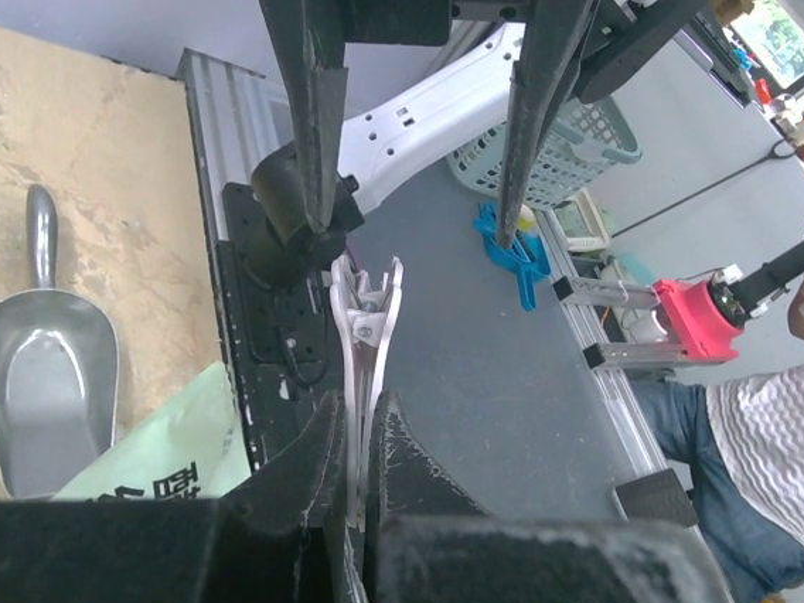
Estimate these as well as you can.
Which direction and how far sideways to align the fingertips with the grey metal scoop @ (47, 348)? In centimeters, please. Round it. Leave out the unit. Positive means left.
24
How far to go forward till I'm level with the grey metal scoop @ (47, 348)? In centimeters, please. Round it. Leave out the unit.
16
